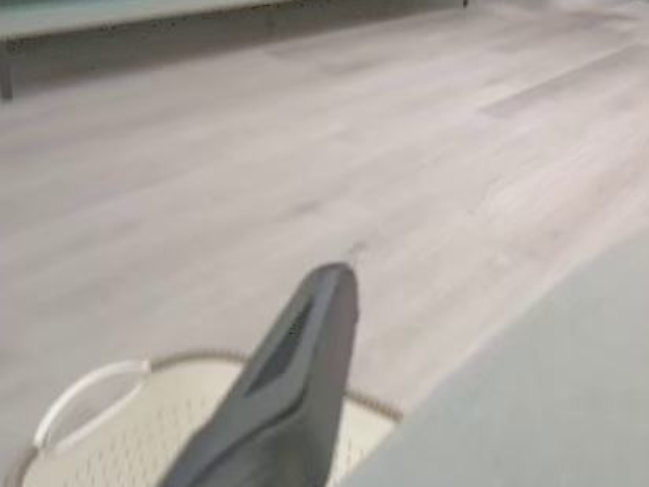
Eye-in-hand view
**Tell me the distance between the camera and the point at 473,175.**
1.54 metres

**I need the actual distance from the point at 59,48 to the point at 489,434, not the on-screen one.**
2.17 metres

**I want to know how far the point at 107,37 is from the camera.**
2.40 metres

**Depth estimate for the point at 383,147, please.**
1.68 metres

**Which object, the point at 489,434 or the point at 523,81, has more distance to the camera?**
The point at 523,81

